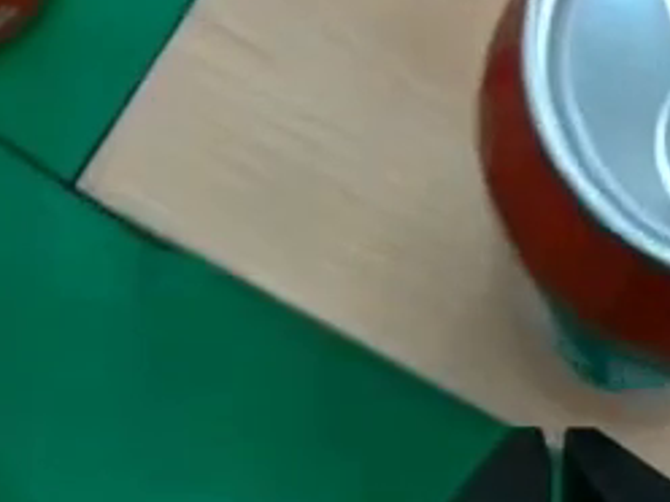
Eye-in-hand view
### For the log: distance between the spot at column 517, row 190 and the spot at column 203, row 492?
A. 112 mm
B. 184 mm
B. 184 mm

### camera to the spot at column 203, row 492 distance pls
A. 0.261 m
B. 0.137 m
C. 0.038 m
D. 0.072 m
A. 0.261 m

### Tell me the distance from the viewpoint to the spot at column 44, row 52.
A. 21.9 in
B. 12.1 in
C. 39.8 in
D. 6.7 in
B. 12.1 in

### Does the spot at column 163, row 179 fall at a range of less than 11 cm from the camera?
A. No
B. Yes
A. No

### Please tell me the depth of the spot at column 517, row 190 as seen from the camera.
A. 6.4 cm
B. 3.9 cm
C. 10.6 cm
C. 10.6 cm

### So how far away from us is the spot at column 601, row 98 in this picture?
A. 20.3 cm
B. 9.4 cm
B. 9.4 cm

